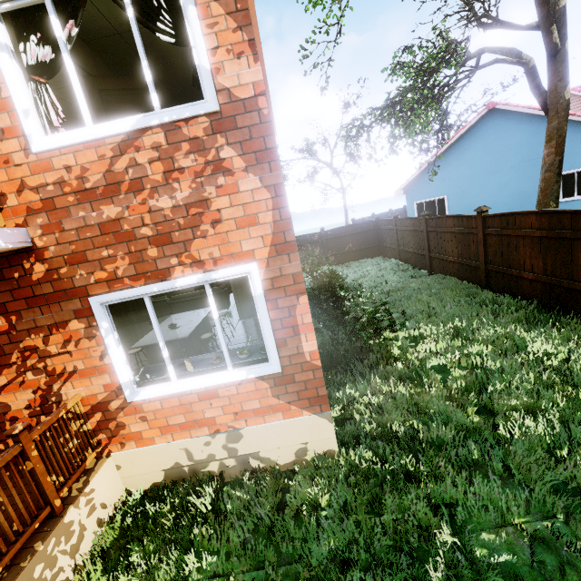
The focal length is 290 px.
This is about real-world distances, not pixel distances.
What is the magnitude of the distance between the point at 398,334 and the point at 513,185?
14.3 metres

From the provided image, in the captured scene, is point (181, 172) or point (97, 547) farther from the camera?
point (97, 547)

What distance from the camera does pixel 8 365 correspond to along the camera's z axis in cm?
359

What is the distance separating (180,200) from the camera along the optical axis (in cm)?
318

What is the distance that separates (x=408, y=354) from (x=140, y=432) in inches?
192

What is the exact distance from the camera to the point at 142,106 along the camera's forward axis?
15.1 feet

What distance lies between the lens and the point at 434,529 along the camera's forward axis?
291 centimetres

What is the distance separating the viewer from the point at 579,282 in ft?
18.8

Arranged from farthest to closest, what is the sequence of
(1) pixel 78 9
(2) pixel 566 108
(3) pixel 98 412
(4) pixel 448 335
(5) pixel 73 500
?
(2) pixel 566 108 > (4) pixel 448 335 > (3) pixel 98 412 > (5) pixel 73 500 > (1) pixel 78 9

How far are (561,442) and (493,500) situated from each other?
114cm

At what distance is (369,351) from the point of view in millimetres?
6457

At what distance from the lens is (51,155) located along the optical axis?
121 inches

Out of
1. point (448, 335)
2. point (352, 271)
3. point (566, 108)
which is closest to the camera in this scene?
point (448, 335)

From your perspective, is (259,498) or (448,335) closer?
(259,498)

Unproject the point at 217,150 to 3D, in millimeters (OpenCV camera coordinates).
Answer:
(-774, -1485, 3076)

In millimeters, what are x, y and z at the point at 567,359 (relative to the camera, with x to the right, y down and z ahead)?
(4688, 1158, 4910)

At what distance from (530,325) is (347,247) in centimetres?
1252

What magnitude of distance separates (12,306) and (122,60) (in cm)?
461

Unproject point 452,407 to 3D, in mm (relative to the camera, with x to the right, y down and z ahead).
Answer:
(2416, 1740, 4332)

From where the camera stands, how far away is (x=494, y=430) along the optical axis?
391cm

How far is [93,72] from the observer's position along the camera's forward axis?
4.57 meters

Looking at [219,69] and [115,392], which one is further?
[115,392]

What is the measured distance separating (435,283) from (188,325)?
26.1 ft
